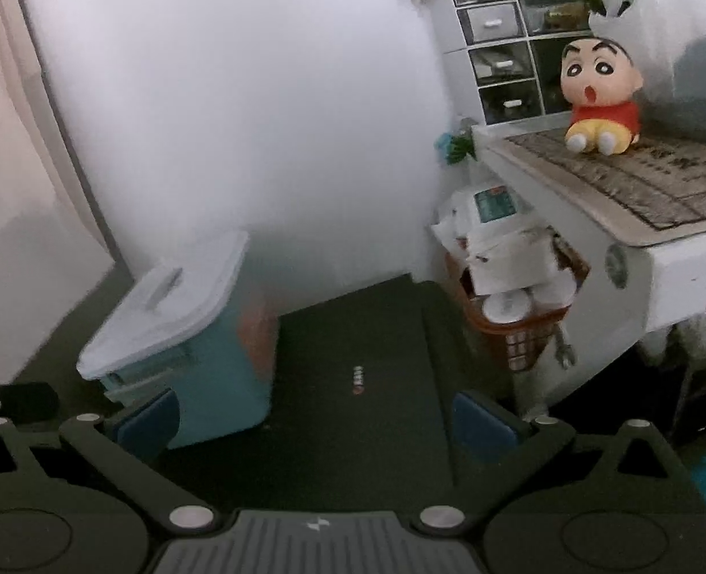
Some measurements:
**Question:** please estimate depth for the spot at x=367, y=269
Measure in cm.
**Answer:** Its depth is about 69.8 cm.

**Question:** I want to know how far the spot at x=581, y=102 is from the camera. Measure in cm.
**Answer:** I'd say 26.1 cm.

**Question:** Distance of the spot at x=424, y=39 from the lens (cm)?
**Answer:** Somewhere near 52.6 cm.

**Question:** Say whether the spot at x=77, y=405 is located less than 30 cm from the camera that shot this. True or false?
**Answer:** false

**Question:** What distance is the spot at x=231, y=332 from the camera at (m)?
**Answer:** The depth is 0.413 m.

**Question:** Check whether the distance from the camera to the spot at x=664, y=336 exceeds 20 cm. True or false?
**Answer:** true

